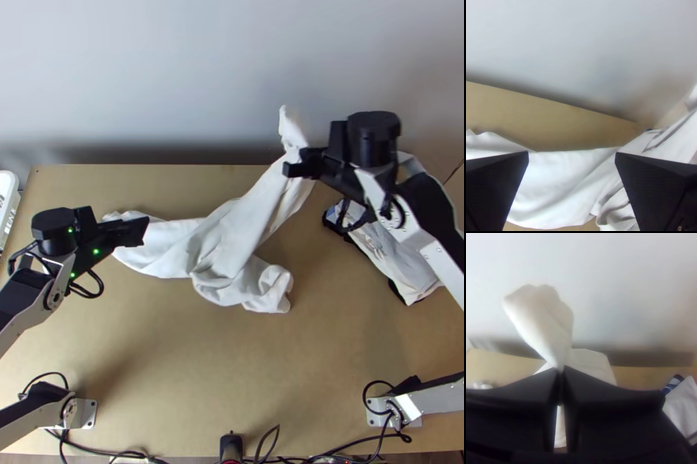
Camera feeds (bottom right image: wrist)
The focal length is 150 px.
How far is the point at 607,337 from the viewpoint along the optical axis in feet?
2.101

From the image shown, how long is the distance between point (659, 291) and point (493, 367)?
2.404ft

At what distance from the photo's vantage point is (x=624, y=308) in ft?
1.705

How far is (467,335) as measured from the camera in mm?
983

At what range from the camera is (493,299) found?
0.625m

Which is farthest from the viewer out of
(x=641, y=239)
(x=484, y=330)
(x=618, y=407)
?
(x=484, y=330)

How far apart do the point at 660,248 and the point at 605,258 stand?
0.191 m

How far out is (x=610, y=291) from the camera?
481mm

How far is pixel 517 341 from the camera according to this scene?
82.5cm

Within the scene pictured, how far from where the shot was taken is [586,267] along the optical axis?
17.01 inches

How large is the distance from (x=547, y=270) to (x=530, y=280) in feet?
0.299

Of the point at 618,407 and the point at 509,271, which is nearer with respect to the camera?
the point at 618,407

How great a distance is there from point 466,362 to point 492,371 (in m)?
0.224

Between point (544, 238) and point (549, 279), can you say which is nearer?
point (544, 238)

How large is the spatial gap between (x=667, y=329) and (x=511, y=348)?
0.919m

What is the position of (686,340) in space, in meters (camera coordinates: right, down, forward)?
(0.496, -0.021, 0.557)

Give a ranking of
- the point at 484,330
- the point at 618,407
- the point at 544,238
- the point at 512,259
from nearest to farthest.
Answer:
the point at 618,407
the point at 544,238
the point at 512,259
the point at 484,330

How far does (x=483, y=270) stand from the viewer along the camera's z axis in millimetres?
504

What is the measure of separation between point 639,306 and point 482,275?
2.364ft

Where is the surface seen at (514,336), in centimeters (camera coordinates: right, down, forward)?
(-38.8, -6.6, 79.7)

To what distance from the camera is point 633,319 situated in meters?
0.544

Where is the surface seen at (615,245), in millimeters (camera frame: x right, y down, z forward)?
(113, -306, 357)

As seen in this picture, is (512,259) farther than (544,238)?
Yes
